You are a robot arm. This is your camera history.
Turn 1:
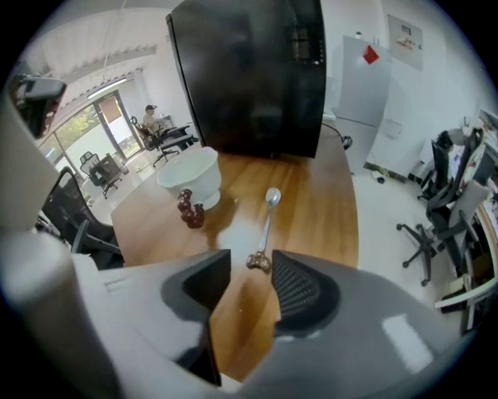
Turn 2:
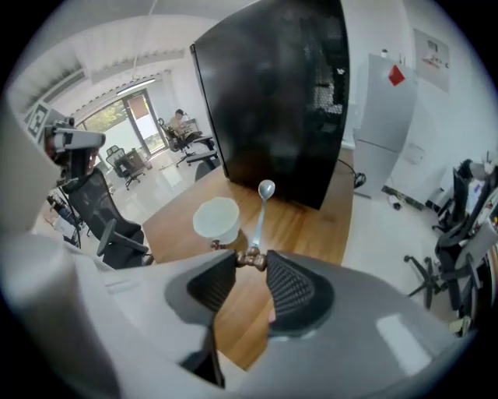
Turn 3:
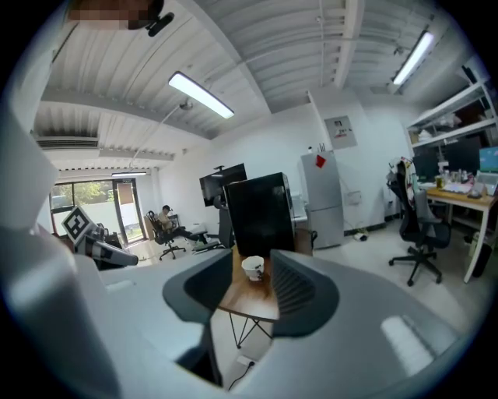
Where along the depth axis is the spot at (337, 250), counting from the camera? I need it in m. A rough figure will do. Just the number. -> 1.45
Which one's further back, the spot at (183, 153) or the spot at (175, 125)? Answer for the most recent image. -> spot at (183, 153)
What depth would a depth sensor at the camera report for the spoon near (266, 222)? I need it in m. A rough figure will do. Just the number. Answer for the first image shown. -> 0.18
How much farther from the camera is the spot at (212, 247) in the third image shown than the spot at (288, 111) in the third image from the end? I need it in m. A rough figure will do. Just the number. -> 0.84
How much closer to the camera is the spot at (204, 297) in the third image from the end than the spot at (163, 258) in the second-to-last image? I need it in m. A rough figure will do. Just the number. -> 0.20
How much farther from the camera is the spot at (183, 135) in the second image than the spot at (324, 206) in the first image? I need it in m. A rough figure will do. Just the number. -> 1.95
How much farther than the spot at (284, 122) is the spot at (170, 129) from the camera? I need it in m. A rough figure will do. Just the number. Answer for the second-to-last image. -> 1.81
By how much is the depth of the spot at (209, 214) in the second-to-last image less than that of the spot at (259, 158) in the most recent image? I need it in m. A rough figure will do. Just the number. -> 2.11
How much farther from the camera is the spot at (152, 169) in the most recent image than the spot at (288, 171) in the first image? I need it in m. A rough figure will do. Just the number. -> 3.80
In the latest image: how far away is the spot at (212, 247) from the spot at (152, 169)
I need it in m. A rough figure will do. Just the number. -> 5.10
